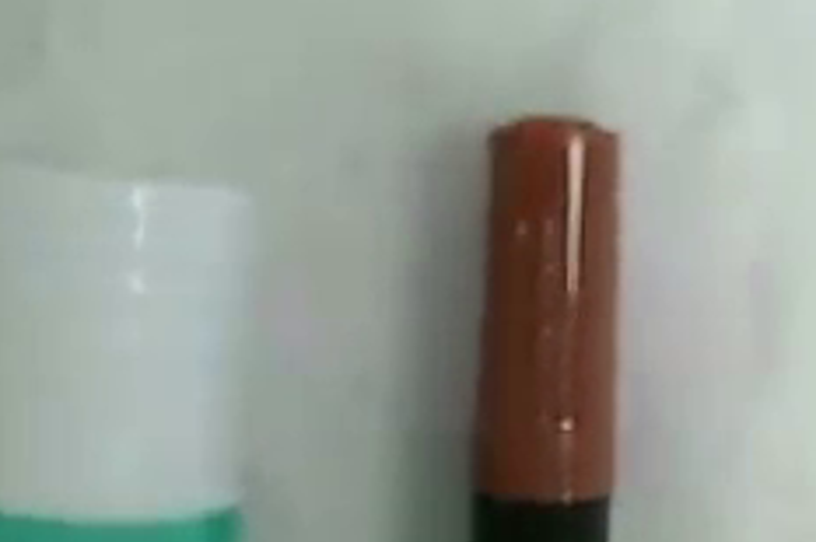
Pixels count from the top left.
- If the arm reached for the image centre instead of the red-brown cap at pixel (544, 417), which way would it need to shift to reach the red-brown cap at pixel (544, 417), left or right?
= right
- Moving the red-brown cap at pixel (544, 417) away from the photo's centre by pushing: which side is the pusher on, right or left?
= left
